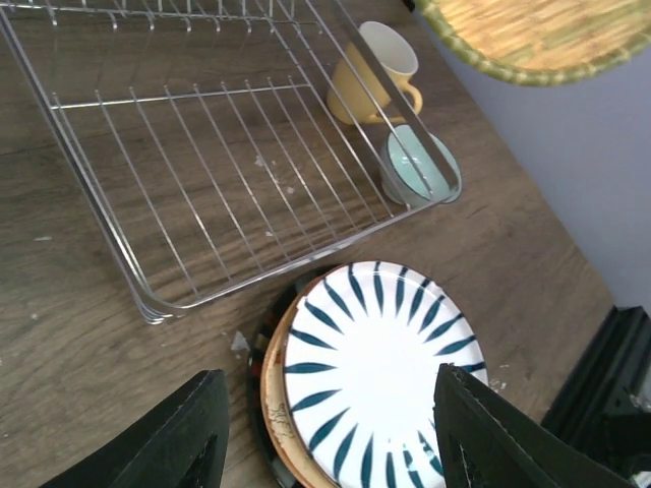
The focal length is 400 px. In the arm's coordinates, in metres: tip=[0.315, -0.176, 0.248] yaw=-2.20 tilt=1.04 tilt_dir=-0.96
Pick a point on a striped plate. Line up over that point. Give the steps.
Striped plate: at (381, 366)
Spot straight below the gripper: (172, 448)
Offset right in the picture ≈ 0.157 m
Offset up in the picture ≈ 0.065 m
Picture right, in the arm's axes = (cos(yaw), sin(yaw)) = (cos(-2.20), sin(-2.20)) = (-0.589, -0.808)
Picture up, in the arm's axes = (-sin(yaw), cos(yaw)) = (0.808, -0.589)
Move = offset right × picture right + offset up × picture up = 0.157 × (-0.589, -0.808) + 0.065 × (0.808, -0.589) = (-0.040, -0.165) m
New position = tip + move = (0.315, -0.176) + (-0.040, -0.165) = (0.275, -0.341) m
Distance to move = √((-0.040)² + (-0.165)²) = 0.170 m
Lined up to begin with (within 0.02 m)? 0.170 ≥ 0.02, so no
